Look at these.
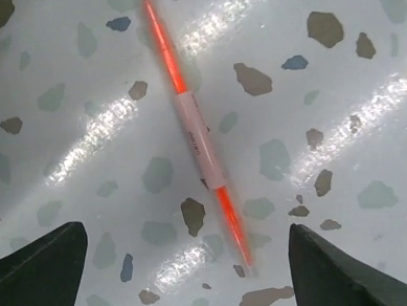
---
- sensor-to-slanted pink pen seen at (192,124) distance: 199mm
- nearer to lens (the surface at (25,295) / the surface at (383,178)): The surface at (25,295)
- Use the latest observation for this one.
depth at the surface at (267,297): 217mm
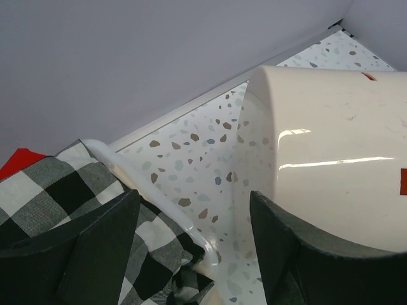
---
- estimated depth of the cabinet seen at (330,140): 206mm
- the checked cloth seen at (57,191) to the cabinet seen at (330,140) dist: 290mm
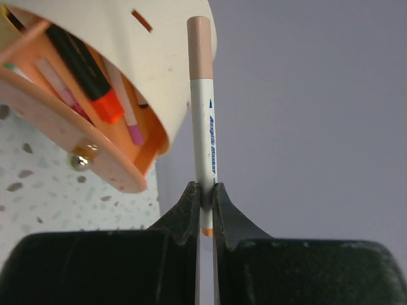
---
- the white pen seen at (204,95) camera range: 120mm
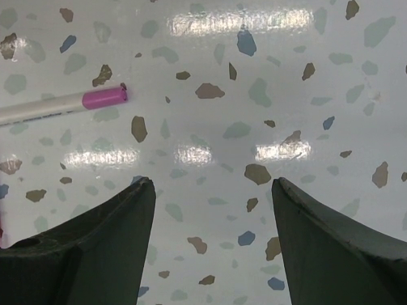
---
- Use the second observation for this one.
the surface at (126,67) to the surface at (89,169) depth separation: 58mm
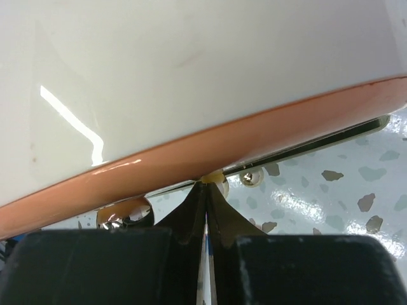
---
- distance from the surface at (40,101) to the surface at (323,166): 253mm
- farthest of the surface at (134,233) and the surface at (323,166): The surface at (323,166)
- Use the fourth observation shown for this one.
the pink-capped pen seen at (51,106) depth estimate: 248mm
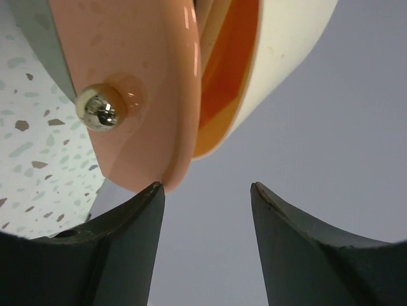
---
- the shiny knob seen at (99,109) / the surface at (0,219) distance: 387mm
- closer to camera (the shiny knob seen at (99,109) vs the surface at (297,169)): The shiny knob seen at (99,109)
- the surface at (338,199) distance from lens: 404mm
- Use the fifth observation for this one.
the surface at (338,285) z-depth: 30mm
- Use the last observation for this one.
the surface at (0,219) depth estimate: 379mm
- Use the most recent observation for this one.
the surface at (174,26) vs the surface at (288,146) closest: The surface at (174,26)
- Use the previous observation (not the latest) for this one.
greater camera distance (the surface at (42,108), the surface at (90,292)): The surface at (42,108)
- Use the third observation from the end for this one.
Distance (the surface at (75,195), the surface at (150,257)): 83mm
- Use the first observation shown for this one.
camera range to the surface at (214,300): 218mm
